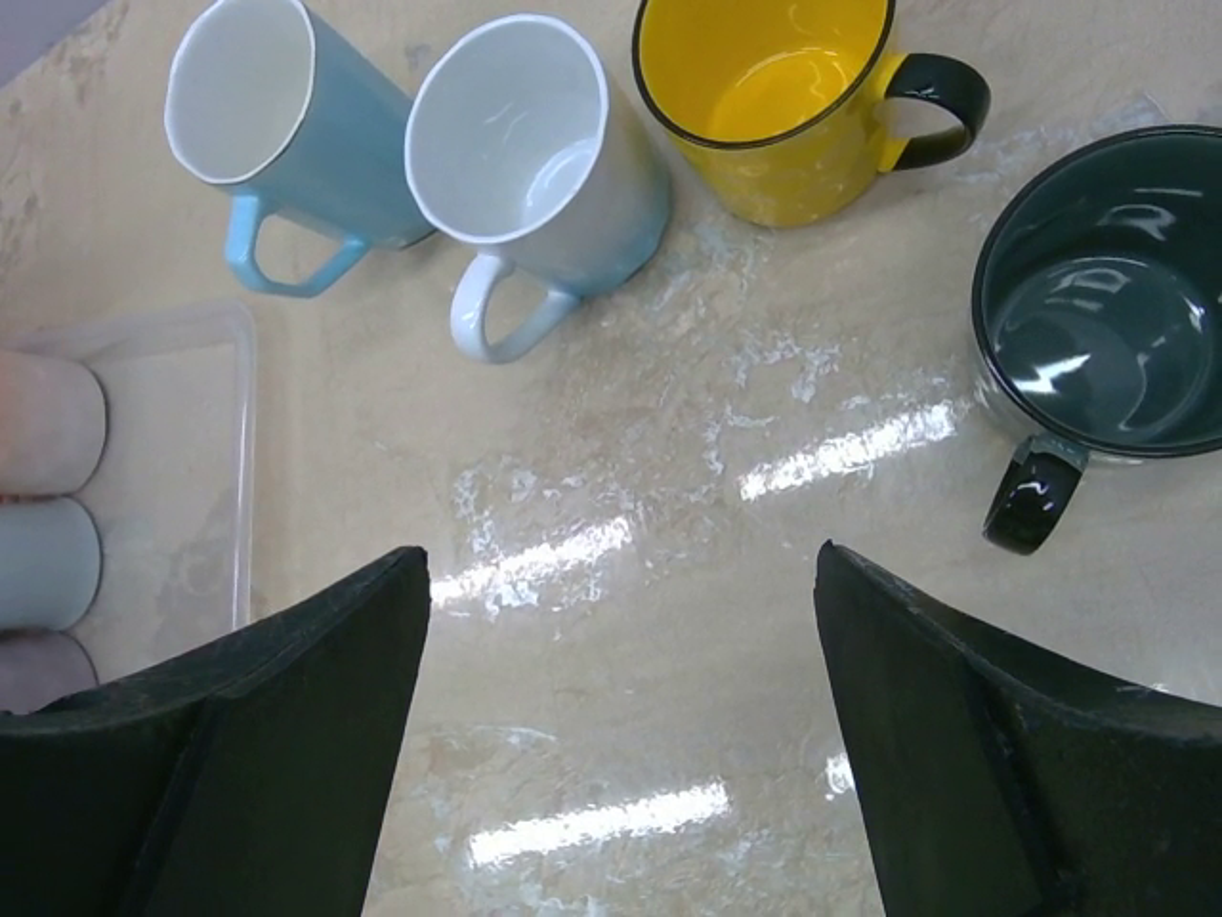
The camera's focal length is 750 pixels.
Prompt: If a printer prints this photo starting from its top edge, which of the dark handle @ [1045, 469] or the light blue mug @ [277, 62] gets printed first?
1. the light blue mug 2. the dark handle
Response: 1

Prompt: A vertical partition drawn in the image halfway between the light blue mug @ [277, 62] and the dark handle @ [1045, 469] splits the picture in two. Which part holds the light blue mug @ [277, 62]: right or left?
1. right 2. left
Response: 2

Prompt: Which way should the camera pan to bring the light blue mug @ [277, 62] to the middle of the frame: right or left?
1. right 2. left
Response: 2

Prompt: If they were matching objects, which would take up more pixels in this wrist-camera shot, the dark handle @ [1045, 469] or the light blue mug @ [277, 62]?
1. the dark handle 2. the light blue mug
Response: 1

